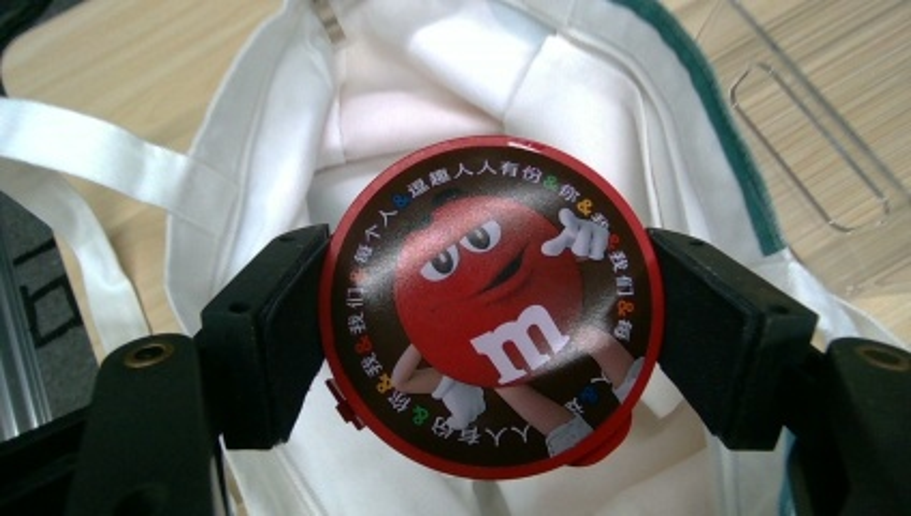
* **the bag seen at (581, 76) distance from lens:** 22.9 centimeters
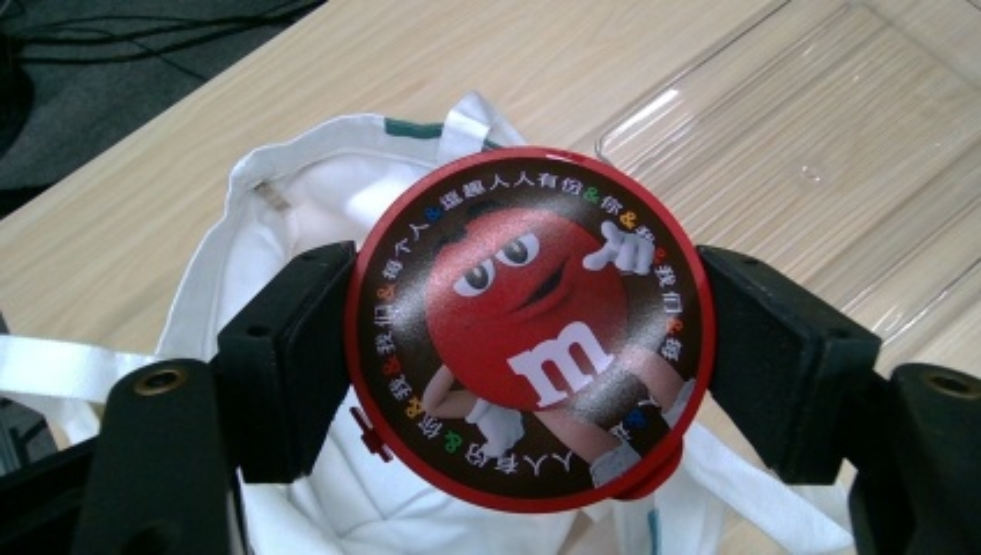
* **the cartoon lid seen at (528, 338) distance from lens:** 7.9 centimeters
